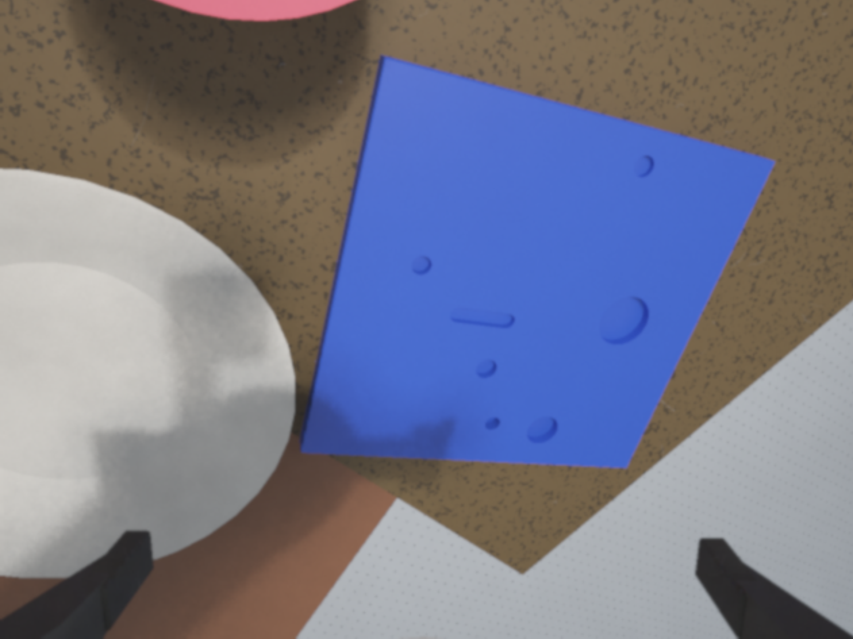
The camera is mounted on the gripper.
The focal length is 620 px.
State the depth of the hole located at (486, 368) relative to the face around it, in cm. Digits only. 0.4
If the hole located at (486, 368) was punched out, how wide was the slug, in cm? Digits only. 1.0
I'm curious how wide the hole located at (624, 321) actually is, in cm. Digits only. 2.6
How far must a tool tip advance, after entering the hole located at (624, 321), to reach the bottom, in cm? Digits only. 0.5
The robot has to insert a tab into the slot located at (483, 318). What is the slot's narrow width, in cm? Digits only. 0.8
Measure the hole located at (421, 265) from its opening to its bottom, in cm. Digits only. 0.4
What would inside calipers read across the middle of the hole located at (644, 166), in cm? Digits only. 0.9
